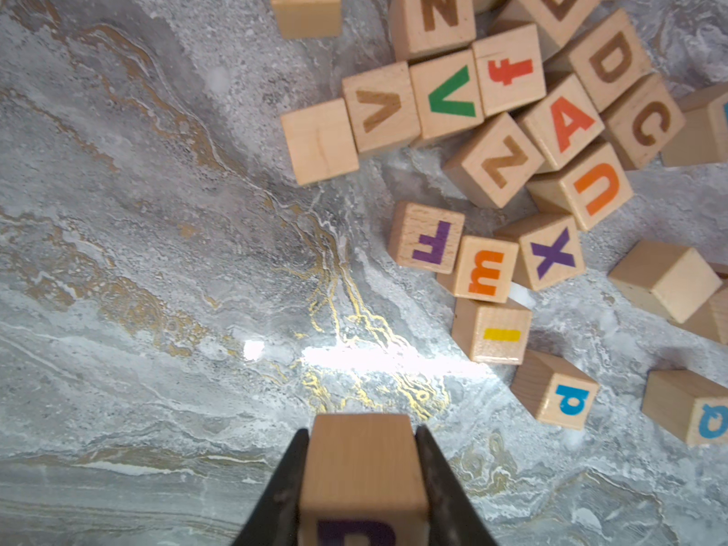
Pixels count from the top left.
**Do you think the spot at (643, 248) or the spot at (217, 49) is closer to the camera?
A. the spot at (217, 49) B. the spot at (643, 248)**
A

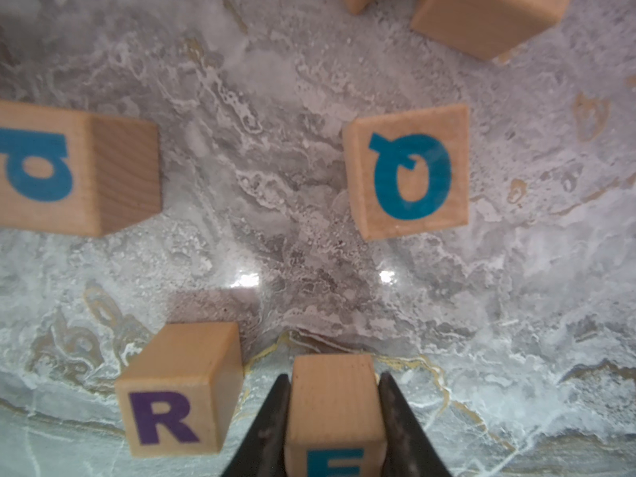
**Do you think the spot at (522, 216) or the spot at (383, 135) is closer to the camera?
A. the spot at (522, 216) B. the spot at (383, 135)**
B

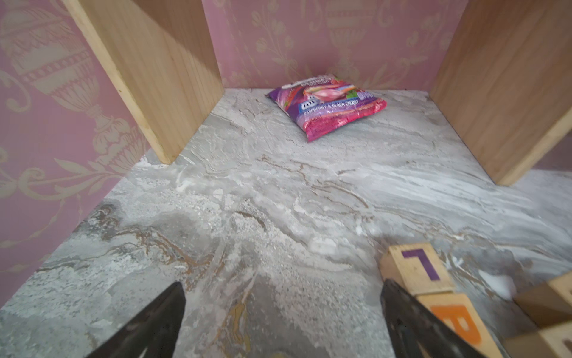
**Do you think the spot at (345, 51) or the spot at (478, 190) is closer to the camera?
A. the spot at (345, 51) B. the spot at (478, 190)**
B

